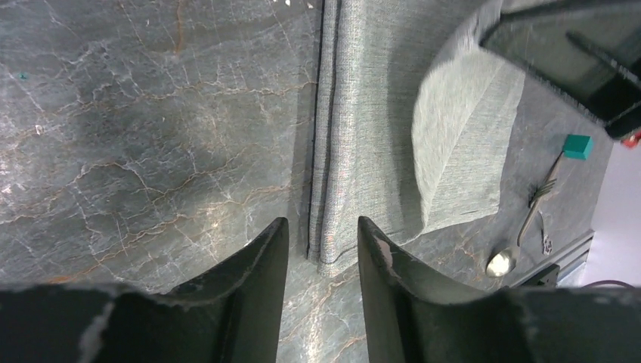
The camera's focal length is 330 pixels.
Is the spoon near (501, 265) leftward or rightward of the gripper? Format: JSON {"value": "right"}
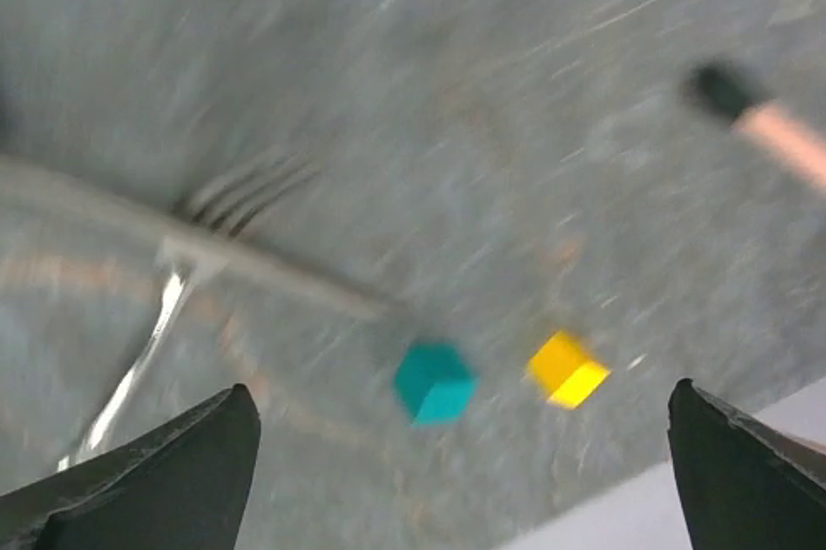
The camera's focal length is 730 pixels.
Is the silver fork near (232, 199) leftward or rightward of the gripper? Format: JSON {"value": "left"}
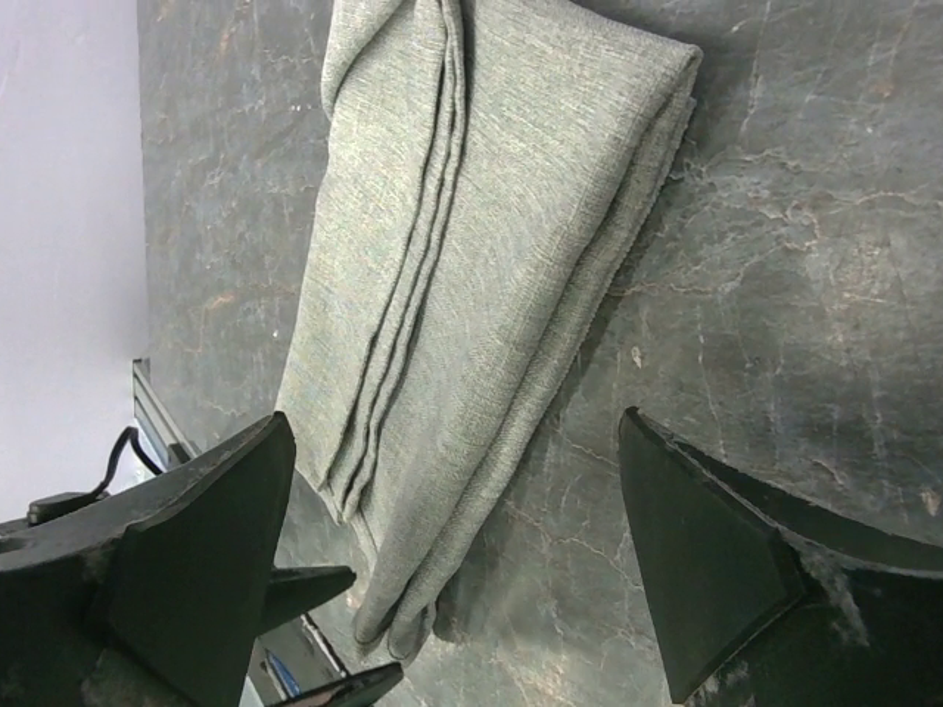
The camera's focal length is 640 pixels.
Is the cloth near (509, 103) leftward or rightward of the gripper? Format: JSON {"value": "right"}
